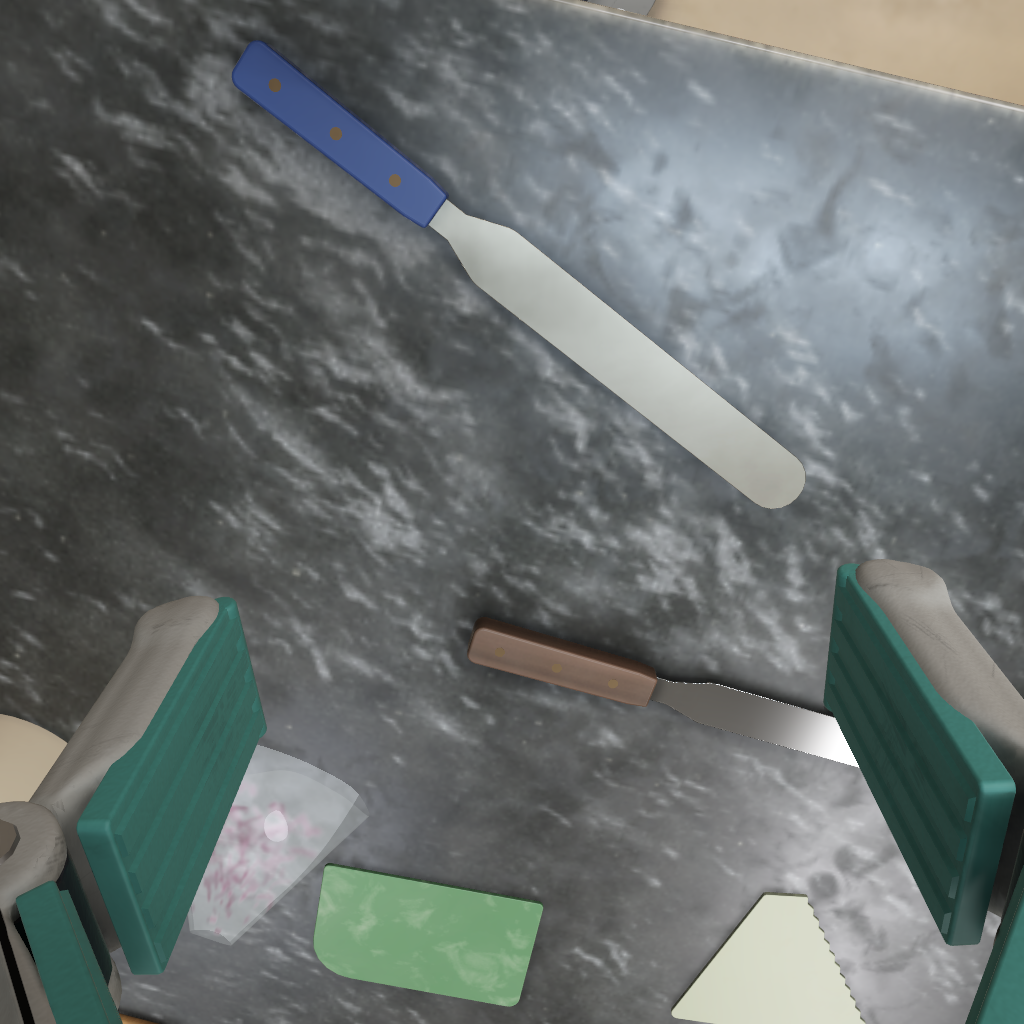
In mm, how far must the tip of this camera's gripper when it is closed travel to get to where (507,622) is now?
426

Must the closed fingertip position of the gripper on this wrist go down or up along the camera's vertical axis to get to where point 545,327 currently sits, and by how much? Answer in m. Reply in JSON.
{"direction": "up", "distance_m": 0.119}

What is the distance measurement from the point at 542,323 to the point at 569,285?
2.4 centimetres

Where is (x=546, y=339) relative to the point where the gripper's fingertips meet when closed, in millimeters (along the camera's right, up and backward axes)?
(15, 113, -358)

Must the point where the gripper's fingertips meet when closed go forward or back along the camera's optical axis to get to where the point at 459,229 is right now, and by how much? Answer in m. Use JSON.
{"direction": "forward", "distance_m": 0.339}

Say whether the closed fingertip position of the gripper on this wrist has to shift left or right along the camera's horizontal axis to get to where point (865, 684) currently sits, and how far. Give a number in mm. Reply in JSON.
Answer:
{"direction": "right", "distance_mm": 42}

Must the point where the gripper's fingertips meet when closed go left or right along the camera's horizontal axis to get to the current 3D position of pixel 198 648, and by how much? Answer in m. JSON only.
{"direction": "left", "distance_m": 0.045}

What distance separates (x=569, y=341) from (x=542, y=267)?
0.134 ft

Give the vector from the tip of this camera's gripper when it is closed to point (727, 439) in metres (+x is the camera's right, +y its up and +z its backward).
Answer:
(0.115, 0.062, -0.376)

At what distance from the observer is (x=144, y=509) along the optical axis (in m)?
0.542

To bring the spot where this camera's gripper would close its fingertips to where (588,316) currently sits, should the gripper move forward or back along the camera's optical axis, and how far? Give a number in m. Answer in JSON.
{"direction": "forward", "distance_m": 0.353}

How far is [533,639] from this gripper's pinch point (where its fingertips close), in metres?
0.414

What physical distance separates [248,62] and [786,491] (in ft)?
1.157

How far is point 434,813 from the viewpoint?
0.608 m

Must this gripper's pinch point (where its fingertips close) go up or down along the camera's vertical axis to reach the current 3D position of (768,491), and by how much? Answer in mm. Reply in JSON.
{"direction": "up", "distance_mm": 34}

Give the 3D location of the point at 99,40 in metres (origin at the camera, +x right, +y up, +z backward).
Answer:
(-0.203, 0.231, -0.457)

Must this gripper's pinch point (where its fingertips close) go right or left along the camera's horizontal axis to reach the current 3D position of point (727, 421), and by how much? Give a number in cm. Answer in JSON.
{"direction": "right", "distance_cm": 11.4}

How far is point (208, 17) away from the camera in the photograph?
0.452 metres

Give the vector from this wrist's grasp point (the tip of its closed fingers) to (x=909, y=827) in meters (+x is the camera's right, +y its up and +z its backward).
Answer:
(0.044, -0.016, 0.023)

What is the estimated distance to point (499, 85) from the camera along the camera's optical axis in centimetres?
45.7
